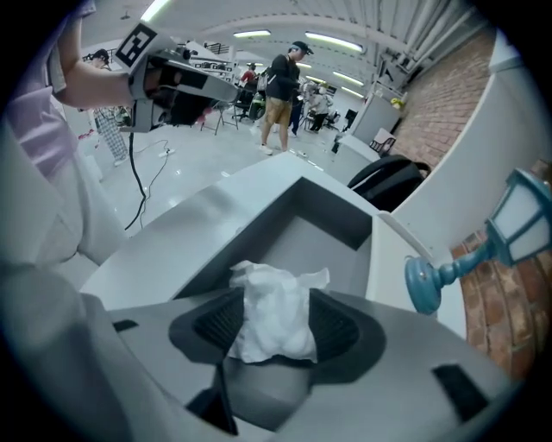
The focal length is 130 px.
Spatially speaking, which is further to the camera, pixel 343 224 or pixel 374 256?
pixel 343 224

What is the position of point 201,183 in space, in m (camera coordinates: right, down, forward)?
(-0.836, -0.425, 1.295)

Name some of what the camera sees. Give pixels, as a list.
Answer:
- tissue (274, 315)

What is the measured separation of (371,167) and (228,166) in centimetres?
160.2

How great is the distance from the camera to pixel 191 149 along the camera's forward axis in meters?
1.665

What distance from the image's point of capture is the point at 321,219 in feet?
0.672

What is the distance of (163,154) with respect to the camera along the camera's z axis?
1.454m

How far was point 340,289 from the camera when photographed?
0.144 m

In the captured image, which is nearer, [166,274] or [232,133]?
[166,274]

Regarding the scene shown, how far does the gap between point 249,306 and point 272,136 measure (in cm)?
320.1

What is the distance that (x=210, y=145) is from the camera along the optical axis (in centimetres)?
184.1

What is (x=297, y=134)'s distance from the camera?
121.41 inches

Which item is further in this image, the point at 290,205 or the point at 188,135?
the point at 188,135

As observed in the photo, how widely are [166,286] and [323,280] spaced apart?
16.4 cm

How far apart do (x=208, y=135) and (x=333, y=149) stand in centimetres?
288.3

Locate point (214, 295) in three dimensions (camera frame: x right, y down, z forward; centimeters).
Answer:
(-4.6, 5.4, 8.2)

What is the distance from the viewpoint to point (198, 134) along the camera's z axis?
2.052 metres

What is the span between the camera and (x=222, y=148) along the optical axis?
185.0cm
